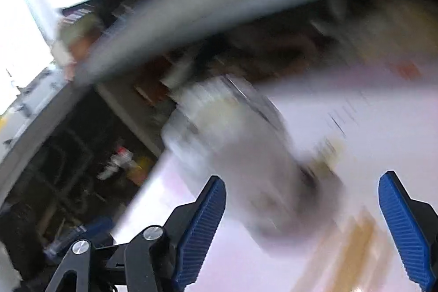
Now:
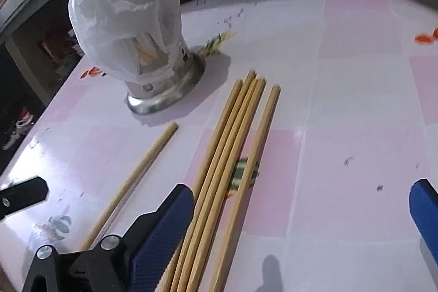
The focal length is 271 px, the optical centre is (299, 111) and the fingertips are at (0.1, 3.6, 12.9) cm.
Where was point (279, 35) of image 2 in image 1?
[391, 156]
